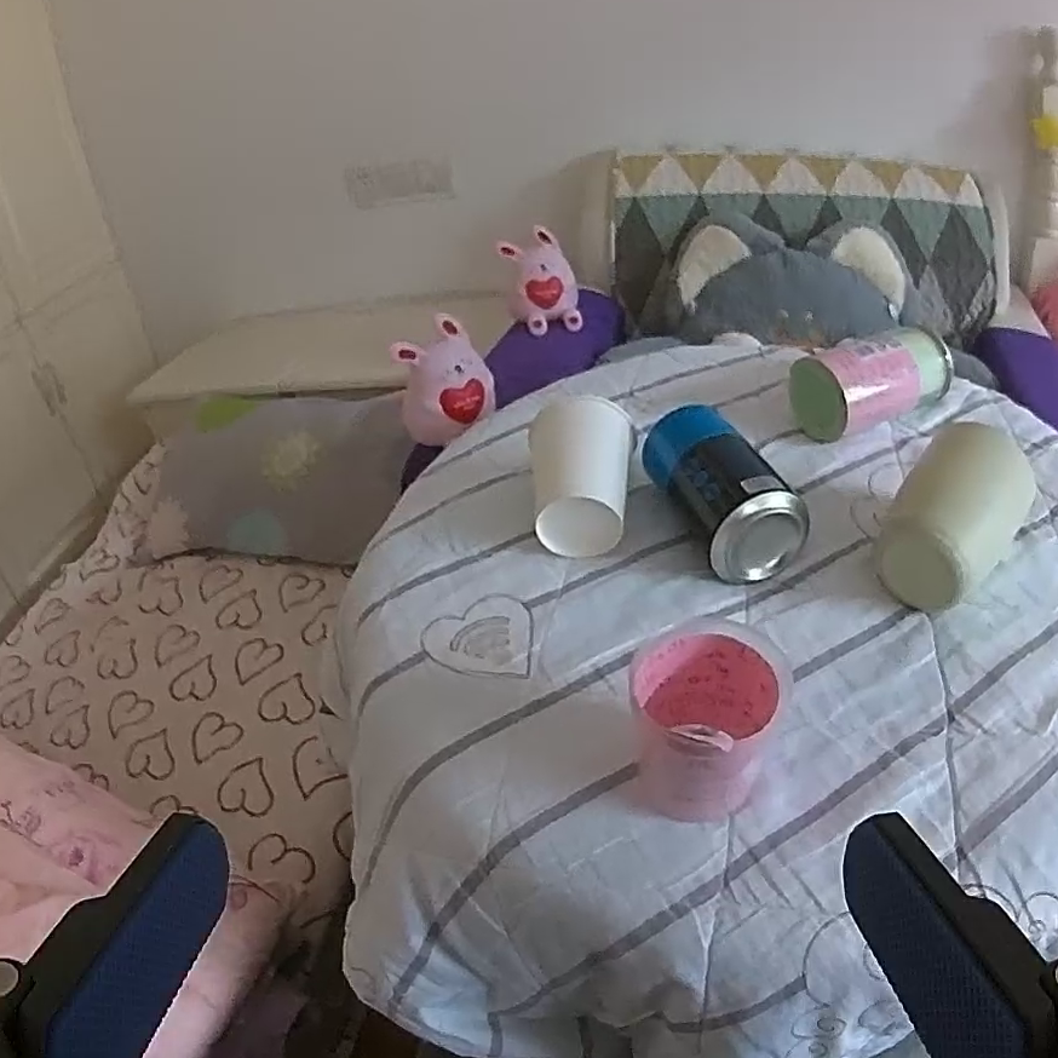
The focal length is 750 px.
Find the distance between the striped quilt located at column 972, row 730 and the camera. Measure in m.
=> Somewhere near 0.315 m.
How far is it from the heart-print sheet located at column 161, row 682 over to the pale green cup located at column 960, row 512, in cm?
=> My estimate is 108.0 cm.
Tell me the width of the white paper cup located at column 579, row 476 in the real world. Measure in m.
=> Best guess: 0.058 m.
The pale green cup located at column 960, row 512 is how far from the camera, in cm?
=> Maybe 35.0 cm.
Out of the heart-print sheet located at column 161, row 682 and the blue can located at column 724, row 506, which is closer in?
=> The blue can, by the look of it.
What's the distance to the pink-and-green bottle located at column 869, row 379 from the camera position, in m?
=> It's 0.481 m away.
